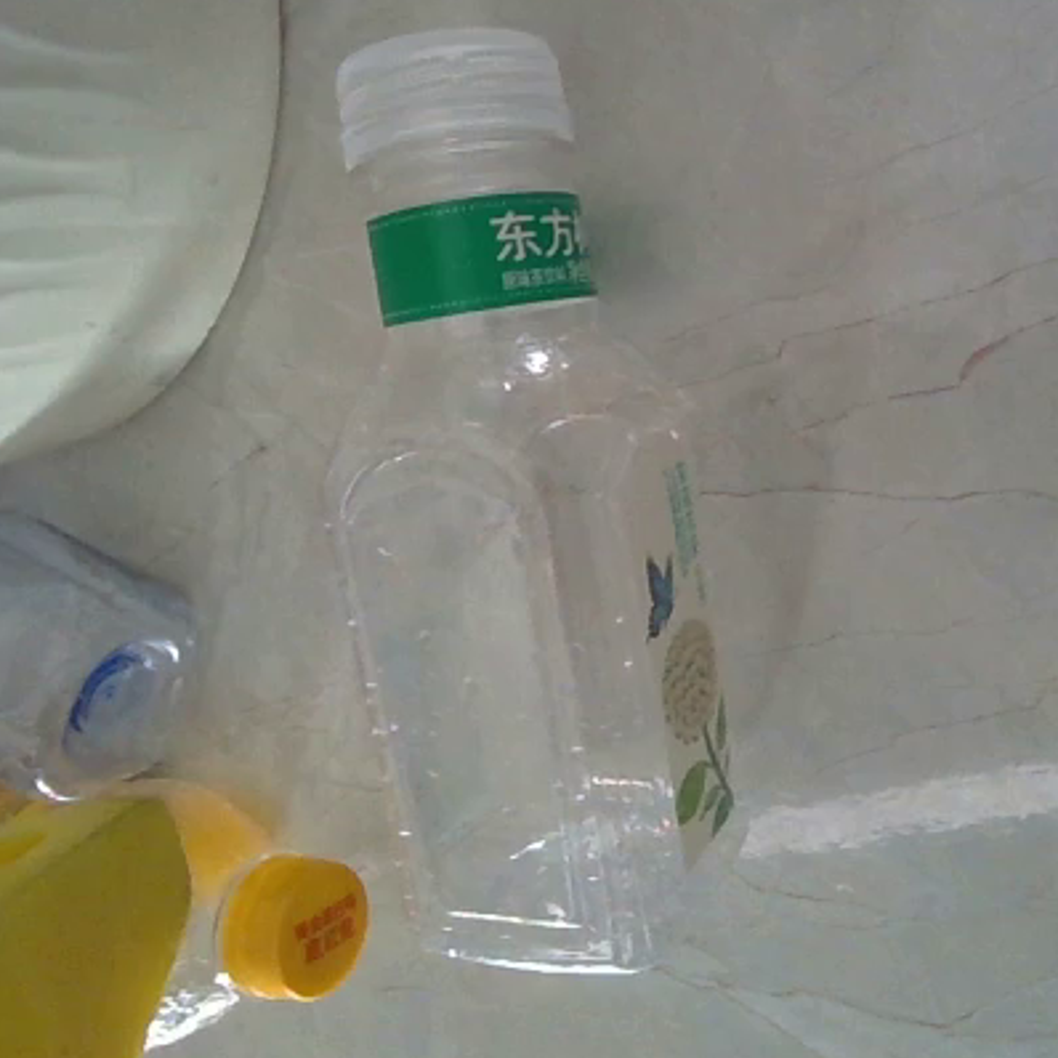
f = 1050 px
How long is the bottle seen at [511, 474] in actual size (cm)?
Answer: 16.0 centimeters
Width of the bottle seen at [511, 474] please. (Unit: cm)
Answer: 6.4 centimeters
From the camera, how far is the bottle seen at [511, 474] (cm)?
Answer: 16.7 centimeters
